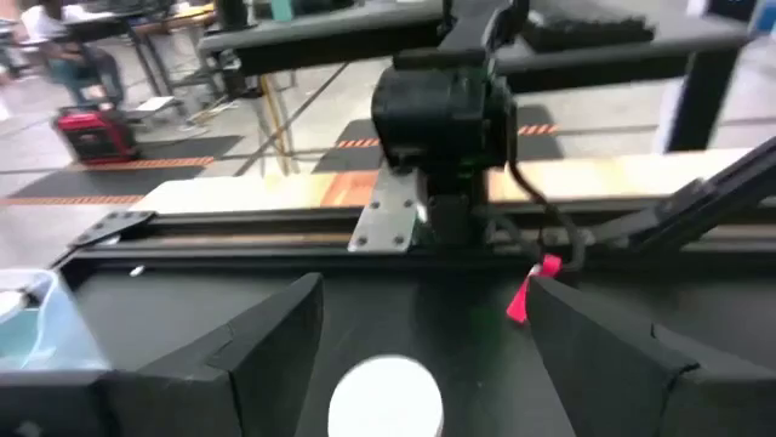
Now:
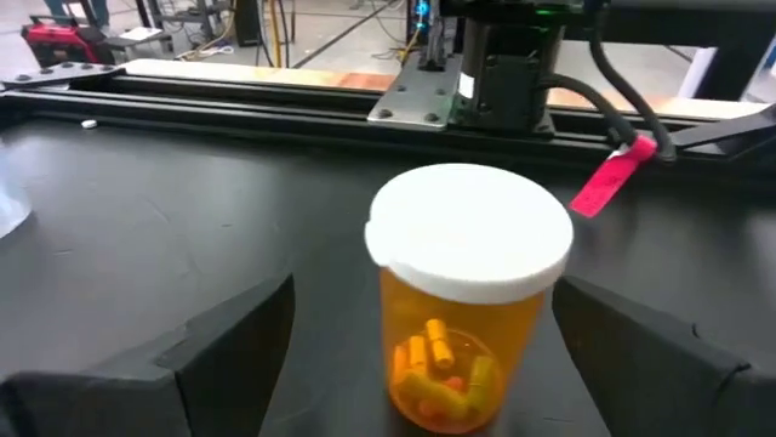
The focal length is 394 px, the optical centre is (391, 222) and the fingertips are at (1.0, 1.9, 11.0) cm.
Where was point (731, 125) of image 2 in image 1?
[634, 223]
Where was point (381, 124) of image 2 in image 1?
[358, 253]
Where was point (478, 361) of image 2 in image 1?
out of view
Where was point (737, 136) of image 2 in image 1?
[640, 233]
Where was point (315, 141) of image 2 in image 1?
[311, 266]
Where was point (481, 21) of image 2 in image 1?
[422, 169]
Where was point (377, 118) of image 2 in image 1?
[356, 246]
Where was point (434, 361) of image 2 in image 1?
out of view
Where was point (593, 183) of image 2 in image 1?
[520, 295]
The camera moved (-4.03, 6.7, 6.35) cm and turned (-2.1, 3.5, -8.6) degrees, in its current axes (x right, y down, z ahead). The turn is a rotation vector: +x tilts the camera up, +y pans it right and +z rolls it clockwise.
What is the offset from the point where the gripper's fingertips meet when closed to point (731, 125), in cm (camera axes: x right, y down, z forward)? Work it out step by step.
Same point in image 1: (634, 223)
Lens distortion: small
With the camera's turn undone = (634, 223) rotated by (2.1, -3.5, 8.6) degrees = (600, 242)
Disparity in x = 600 − 731 = -131 px
Pixels from centre = 600 − 391 = 209 px
Depth = (focal length × move right − pixels from centre × move ahead) / disparity = (394 × (-4.03) − 209 × 6.35) / (-131) = (-1587.82 − 1327.15) / (-131) = -2914.97 / (-131) = 22.3 cm
Right of the camera ≈ 19.5 cm
Down from the camera ≈ -5.5 cm
Offset = (right, down, depth) − fingertips = (19.5, -5.5, 22.3) − (1.0, 1.9, 11.0) = (18.5, -7.4, 11.3) cm
If I closed now, would that point be between the fingertips? no
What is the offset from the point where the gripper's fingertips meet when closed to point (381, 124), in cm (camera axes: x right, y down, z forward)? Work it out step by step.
Same point in image 1: (358, 253)
Lens distortion: small
With the camera's turn undone = (358, 253) rotated by (2.1, -3.5, 8.6) degrees = (331, 232)
Disparity in y = 232 − 124 = 108 px
Pixels from centre = 232 − 222 = 10 px
Depth = (focal length × move down − pixels from centre × move ahead) / disparity = (394 × 6.7 − 10 × 6.35) / 108 = (2639.8 − 63.5) / 108 = 2576.3 / 108 = 23.9 cm
Right of the camera = (x − centre x) × depth / focal length = (381 − 391) × 23.9 / 394 = -0.6 cm
Down from the camera = (y − centre y) × depth / focal length = (124 − 222) × 23.9 / 394 = -5.9 cm
Offset = (right, down, depth) − fingertips = (-0.6, -5.9, 23.9) − (1.0, 1.9, 11.0) = (-1.6, -7.8, 12.9) cm
If I closed now, would that point be between the fingertips? no
